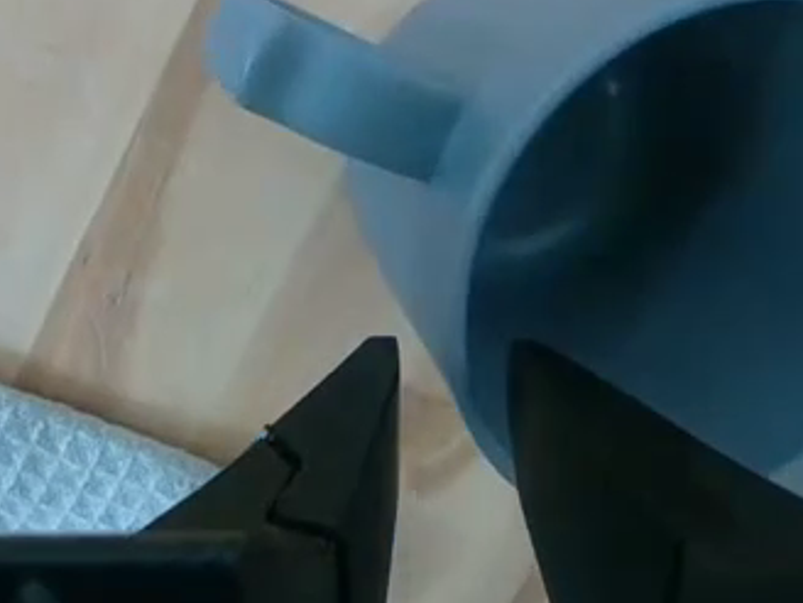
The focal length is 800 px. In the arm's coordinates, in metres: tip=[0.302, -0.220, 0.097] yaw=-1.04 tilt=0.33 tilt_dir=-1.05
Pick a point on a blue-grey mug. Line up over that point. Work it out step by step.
Blue-grey mug: pixel (657, 148)
Going straight down, the gripper lands at: (306, 192)
Gap right in the picture ≈ 0.067 m
Gap up in the picture ≈ 0.014 m
Picture right, in the arm's axes = (cos(yaw), sin(yaw)) = (cos(-1.04), sin(-1.04)) = (0.506, -0.862)
Picture up, in the arm's axes = (-sin(yaw), cos(yaw)) = (0.862, 0.506)
Move = gap right × picture right + gap up × picture up = 0.067 × (0.506, -0.862) + 0.014 × (0.862, 0.506) = (0.046, -0.051) m
Goal = tip + move = (0.302, -0.220) + (0.046, -0.051) = (0.348, -0.271) m
Distance to move = √(0.046² + (-0.051)²) = 0.069 m
Lined up before the move (within 0.02 m)? 0.069 ≥ 0.02, so no
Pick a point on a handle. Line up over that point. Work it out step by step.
Handle: pixel (304, 74)
Going straight down, the gripper lands at: (306, 192)
Gap right in the picture ≈ -0.017 m
Gap up in the picture ≈ 0.040 m
Picture right, in the arm's axes = (cos(yaw), sin(yaw)) = (cos(-1.04), sin(-1.04)) = (0.506, -0.862)
Picture up, in the arm's axes = (-sin(yaw), cos(yaw)) = (0.862, 0.506)
Move = gap right × picture right + gap up × picture up = -0.017 × (0.506, -0.862) + 0.040 × (0.862, 0.506) = (0.026, 0.035) m
Goal = tip + move = (0.302, -0.220) + (0.026, 0.035) = (0.328, -0.185) m
Distance to move = √(0.026² + 0.035²) = 0.044 m
Lined up before the move (within 0.02 m)? 0.044 ≥ 0.02, so no
